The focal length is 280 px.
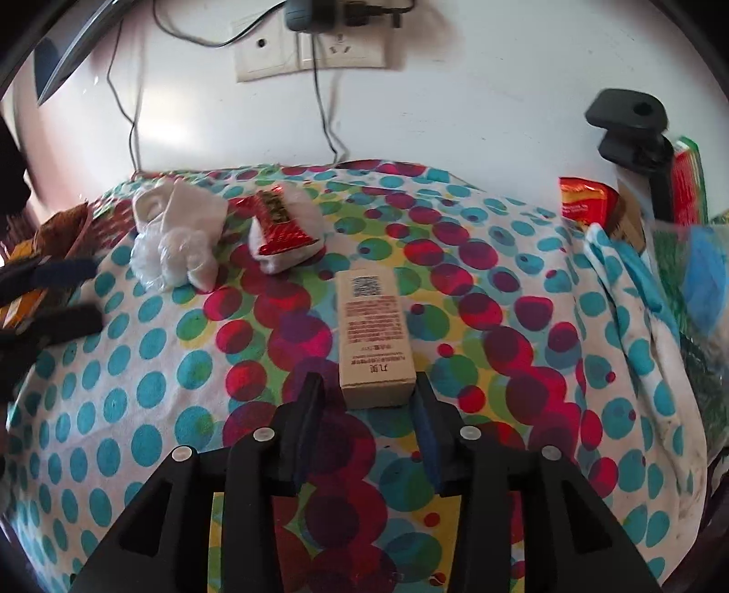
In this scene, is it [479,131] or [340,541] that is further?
[479,131]

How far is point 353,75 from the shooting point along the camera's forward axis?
0.20 m

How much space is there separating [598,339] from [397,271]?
0.15 metres

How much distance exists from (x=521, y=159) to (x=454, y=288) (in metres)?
0.18

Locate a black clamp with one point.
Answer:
[628,123]

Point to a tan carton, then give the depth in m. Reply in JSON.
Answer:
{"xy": [371, 324], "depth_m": 0.117}

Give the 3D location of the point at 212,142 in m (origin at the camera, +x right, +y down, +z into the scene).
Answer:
(-0.206, -0.226, 0.289)

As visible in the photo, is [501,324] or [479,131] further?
[479,131]

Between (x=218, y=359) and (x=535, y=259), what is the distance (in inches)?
8.97

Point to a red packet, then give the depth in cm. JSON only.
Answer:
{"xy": [583, 201], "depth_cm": 21.0}

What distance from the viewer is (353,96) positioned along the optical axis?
0.22 meters

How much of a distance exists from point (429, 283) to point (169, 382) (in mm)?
168

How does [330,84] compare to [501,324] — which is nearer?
[501,324]

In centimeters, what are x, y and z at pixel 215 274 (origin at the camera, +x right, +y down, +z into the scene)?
(-10.0, -2.3, 16.8)

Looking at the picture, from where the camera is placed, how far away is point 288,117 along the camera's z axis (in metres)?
0.25

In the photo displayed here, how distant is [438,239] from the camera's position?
0.651 ft

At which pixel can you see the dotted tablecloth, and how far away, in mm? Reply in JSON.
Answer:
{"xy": [150, 383], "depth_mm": 127}

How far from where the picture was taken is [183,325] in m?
0.15

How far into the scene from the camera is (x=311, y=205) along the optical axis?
176mm

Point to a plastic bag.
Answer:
(697, 274)

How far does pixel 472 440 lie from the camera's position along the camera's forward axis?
2.83 inches

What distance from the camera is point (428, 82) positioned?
19.0cm
